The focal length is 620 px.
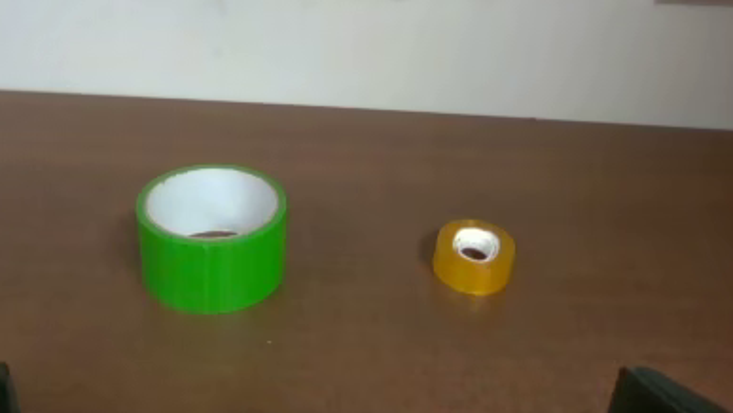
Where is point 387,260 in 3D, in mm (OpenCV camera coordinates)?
(13, 36, 417)

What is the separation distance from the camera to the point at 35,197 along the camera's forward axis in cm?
43.5

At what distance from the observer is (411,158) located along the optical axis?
1.796 ft

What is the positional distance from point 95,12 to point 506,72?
410 mm

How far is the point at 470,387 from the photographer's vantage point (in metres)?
0.332

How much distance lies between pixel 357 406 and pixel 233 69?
0.396m

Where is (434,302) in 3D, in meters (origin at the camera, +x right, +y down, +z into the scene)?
(0.041, 0.058, 0.387)

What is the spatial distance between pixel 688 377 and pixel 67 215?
0.403 m

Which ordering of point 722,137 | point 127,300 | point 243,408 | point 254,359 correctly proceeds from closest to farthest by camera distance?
point 243,408
point 254,359
point 127,300
point 722,137

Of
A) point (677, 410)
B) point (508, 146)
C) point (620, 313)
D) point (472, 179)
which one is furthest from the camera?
point (508, 146)

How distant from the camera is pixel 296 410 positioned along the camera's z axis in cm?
30.7

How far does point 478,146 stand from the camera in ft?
1.903

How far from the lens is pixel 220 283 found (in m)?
0.346

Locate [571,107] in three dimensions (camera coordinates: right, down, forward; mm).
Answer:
(212, -105, 654)

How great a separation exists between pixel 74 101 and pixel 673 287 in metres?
0.540

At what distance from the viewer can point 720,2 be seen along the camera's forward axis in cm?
60.5

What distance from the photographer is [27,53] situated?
576mm

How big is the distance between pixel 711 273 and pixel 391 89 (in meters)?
0.327

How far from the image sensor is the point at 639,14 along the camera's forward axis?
60.6 centimetres

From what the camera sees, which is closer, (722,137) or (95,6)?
(95,6)

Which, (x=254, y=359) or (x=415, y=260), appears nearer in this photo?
(x=254, y=359)

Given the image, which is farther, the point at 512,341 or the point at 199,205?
the point at 199,205

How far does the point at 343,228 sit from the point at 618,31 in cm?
36.6
